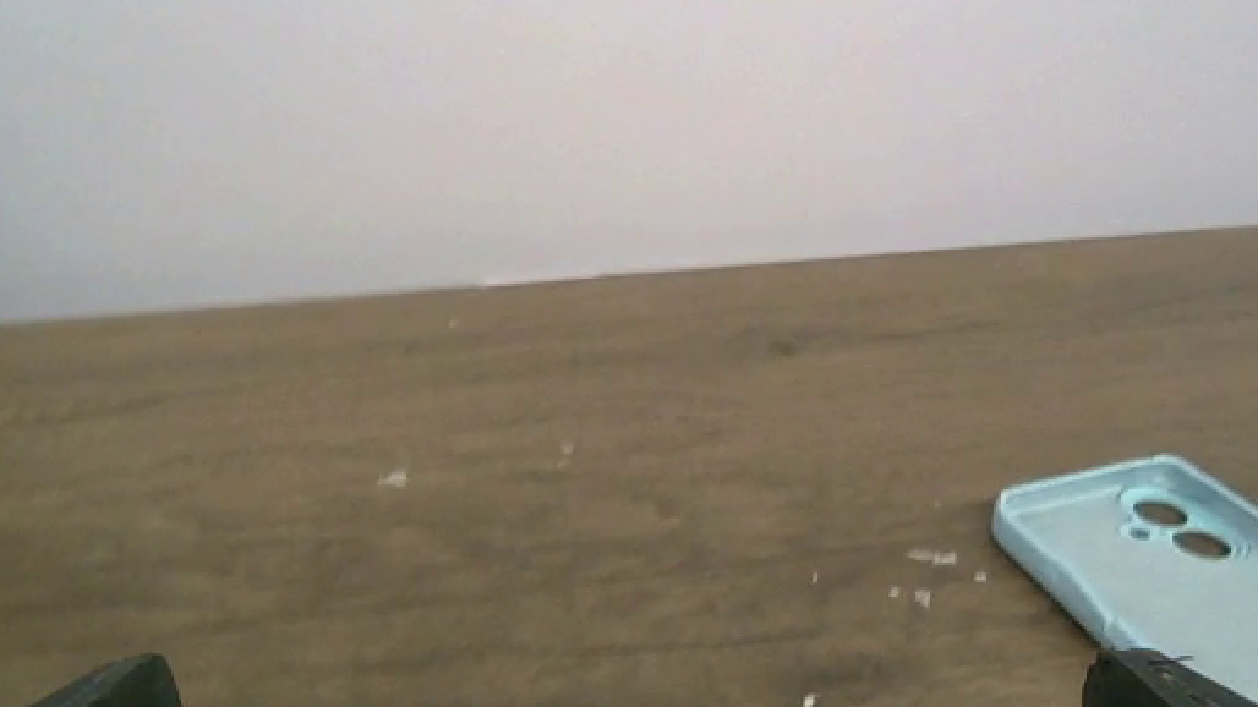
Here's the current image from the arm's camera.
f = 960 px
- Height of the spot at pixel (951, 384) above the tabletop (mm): 0
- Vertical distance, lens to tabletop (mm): 198
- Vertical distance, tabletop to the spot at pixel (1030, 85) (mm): 78
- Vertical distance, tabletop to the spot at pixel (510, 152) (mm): 57
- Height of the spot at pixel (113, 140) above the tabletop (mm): 77
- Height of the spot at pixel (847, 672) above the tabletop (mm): 0
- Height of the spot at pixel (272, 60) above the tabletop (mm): 110
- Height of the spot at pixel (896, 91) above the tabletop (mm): 79
